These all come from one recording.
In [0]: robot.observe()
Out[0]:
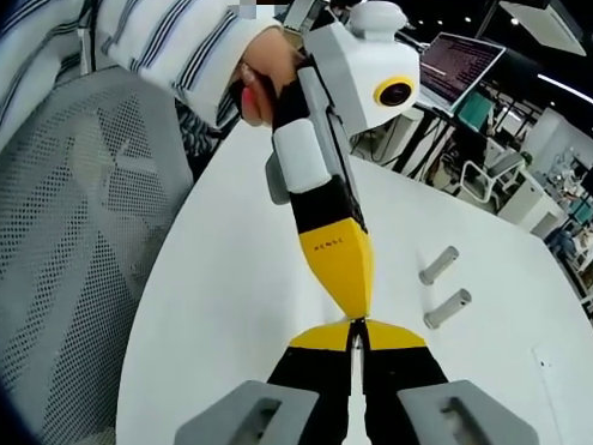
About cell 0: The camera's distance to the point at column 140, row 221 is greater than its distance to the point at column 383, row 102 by 10.2 cm.
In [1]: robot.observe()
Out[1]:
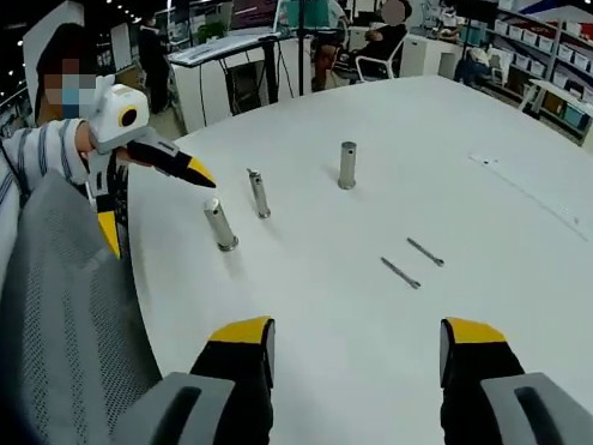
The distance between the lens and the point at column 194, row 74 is 160.8 cm.
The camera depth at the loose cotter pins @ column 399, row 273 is 24.4 cm.
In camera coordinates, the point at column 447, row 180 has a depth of 34.3 cm.
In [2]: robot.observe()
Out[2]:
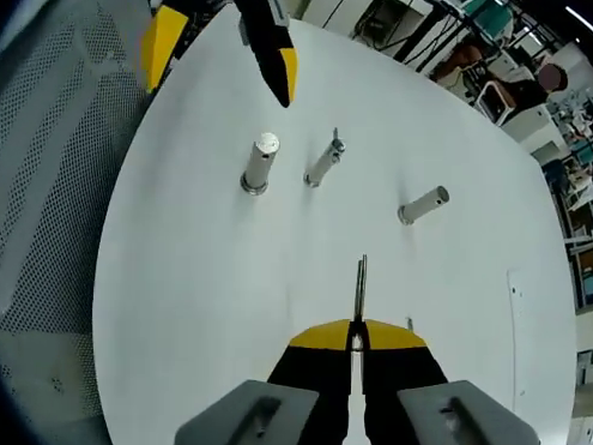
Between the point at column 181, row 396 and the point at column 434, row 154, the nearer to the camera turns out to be the point at column 181, row 396.
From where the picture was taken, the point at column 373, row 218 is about 26.8 cm away.
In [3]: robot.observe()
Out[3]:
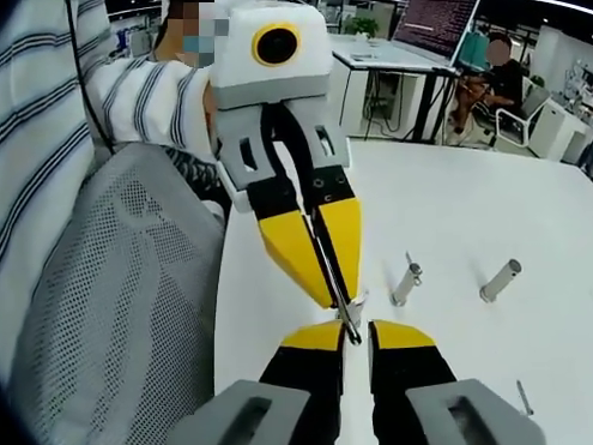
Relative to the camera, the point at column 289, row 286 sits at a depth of 27.3 cm.
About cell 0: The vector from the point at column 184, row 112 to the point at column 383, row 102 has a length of 67.7 cm.
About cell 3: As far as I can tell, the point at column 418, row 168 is 42.8 cm from the camera.
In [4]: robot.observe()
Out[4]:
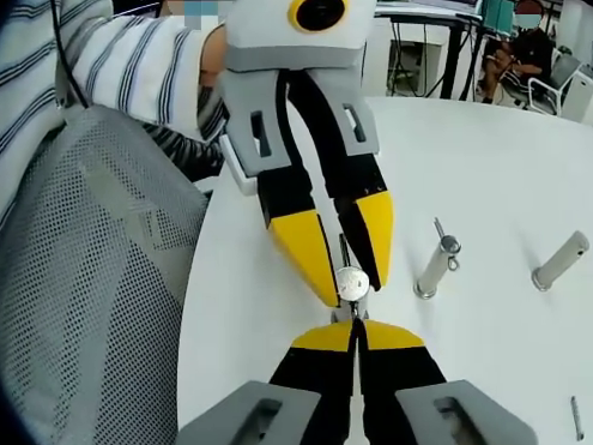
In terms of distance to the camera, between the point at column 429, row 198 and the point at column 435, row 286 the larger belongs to the point at column 429, row 198.
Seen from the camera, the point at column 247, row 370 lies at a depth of 15.6 cm.
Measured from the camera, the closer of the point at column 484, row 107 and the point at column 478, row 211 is the point at column 478, row 211.
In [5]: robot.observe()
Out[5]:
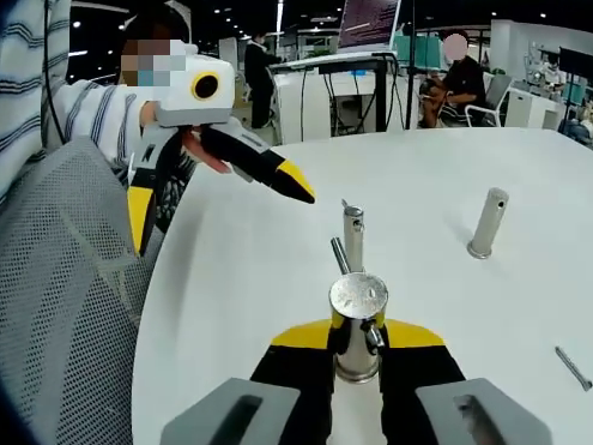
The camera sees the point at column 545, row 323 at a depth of 11.2 cm.
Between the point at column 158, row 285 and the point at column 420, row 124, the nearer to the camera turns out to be the point at column 158, row 285.
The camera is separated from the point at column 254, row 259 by 23.3 cm.
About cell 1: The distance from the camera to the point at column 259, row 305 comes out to 23.9 cm.
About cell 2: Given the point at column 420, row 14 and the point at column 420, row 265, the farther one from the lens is the point at column 420, row 14.
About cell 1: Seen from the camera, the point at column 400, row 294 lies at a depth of 22.9 cm.
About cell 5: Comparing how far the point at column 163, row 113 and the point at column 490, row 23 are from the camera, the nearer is the point at column 163, row 113.
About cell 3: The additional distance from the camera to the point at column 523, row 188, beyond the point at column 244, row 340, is 15.9 cm.
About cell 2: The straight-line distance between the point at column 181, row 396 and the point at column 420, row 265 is 28.0 cm.
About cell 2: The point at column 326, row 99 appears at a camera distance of 31.2 cm.
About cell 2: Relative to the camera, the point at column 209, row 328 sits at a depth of 18.3 cm.
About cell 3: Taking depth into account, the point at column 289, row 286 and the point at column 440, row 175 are 34.6 cm apart.
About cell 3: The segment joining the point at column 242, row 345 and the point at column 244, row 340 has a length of 0.6 cm.
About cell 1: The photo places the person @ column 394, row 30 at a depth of 160.9 cm.
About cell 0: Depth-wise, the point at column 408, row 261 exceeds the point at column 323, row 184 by 22.9 cm.
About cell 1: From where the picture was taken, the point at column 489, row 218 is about 27.8 cm away.
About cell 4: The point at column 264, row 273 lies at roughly 20.4 cm from the camera.
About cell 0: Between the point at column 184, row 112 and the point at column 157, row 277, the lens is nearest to the point at column 157, row 277.
